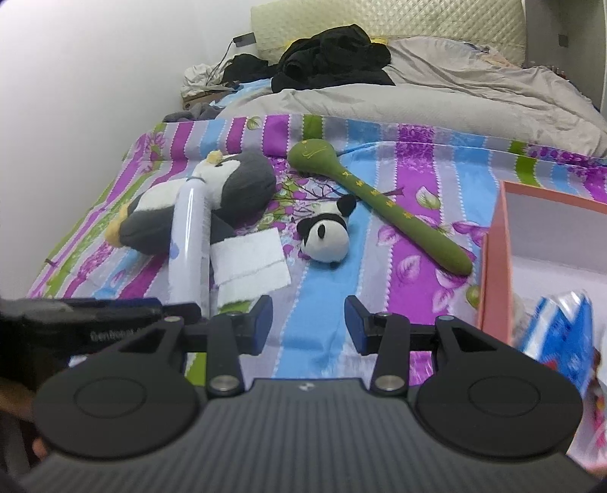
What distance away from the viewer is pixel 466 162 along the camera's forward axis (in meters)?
0.481

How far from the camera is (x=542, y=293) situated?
26.6 centimetres

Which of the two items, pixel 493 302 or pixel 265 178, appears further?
pixel 265 178

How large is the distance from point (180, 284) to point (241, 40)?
79.13 inches

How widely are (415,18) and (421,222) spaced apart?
1627 mm

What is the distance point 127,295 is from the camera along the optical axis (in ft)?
1.295

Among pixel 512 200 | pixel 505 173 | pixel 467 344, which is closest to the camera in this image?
pixel 467 344

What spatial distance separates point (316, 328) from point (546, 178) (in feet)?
1.769

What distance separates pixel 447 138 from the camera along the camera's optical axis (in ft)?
1.675

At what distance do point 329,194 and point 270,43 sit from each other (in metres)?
1.668

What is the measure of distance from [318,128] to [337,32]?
590mm

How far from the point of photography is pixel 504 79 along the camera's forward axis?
2.044 feet

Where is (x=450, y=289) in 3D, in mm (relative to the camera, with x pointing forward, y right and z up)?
(314, 177, -66)

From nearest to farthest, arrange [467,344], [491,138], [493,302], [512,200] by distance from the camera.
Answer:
[467,344] → [493,302] → [512,200] → [491,138]

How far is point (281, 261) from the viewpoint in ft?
1.314

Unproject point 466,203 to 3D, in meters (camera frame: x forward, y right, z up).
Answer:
(0.416, 0.264, 0.055)

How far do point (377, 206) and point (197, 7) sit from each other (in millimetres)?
2177

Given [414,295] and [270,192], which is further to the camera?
[270,192]

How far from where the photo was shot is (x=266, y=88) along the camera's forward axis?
1.031m

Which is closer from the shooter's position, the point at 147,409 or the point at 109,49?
the point at 147,409

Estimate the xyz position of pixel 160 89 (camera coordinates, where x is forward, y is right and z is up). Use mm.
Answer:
(1398, -906, 908)

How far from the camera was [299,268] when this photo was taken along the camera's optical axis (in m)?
0.387

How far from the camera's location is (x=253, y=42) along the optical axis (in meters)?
1.641
